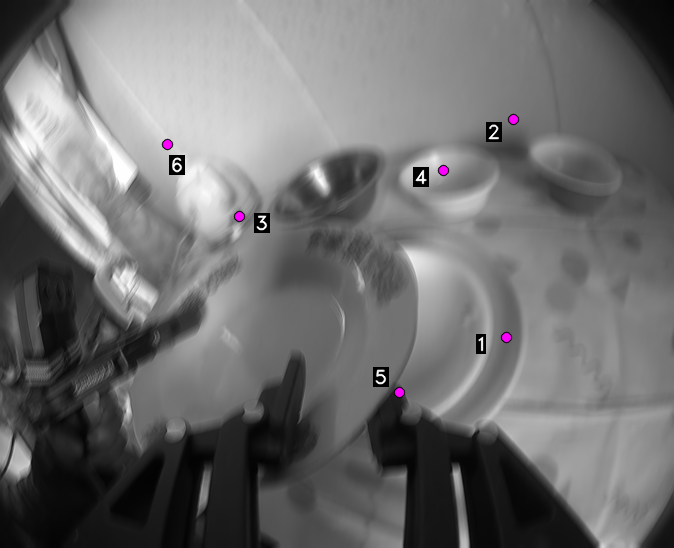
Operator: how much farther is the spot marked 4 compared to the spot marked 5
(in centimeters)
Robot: 18.5 centimeters.
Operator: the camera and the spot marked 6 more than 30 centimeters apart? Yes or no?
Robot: Yes.
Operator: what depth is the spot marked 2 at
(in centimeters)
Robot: 25.1 centimeters.
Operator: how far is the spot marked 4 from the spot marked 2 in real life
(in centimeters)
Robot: 17.5 centimeters.
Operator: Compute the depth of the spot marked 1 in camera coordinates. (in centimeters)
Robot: 15.6 centimeters.
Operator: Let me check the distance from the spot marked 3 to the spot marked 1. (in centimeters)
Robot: 47.5 centimeters.
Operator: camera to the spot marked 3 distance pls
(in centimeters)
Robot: 46.9 centimeters.
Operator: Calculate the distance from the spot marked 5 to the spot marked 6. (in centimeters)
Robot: 73.4 centimeters.
